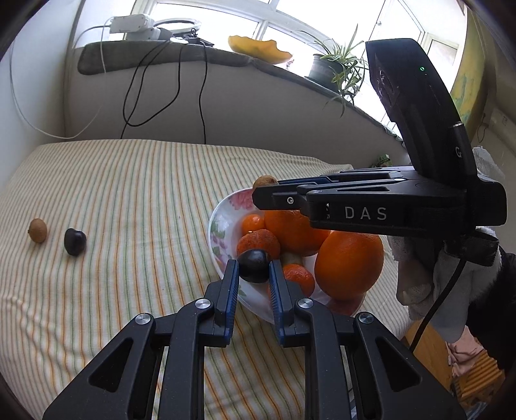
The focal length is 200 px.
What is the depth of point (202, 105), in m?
0.406
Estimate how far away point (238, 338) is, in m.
0.133
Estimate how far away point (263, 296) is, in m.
0.150
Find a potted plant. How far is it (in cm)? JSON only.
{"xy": [332, 69], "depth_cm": 42.5}
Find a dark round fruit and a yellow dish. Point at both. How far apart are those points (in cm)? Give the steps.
Dark round fruit: at (254, 266), depth ≈ 12.3 cm
Yellow dish: at (258, 50), depth ≈ 35.9 cm
Gap in the image plane ≈ 43.3 cm
Depth gap = 35.9 - 12.3 = 23.6 cm
Total distance = √(gap in the image plane² + depth gap²) = √(43.3² + 23.6²) = 49.3 cm
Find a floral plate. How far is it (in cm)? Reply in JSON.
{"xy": [223, 226], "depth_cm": 18.5}
